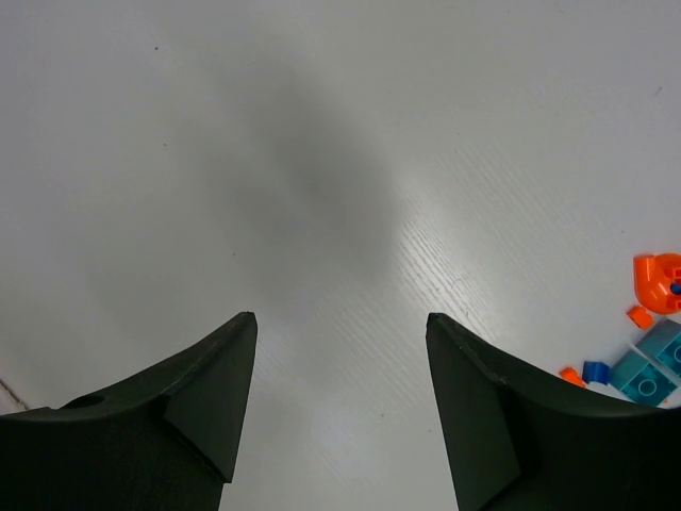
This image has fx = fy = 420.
The left-right offset of the orange lego @ 655,272 with respect to the end effector is 24 cm right.
The gap between the jaw tips and the small blue brick @ 636,378 is about 28 cm.
In the pointing direction, the distance still to close between the jaws and the orange lego @ 655,272 is 11 cm.
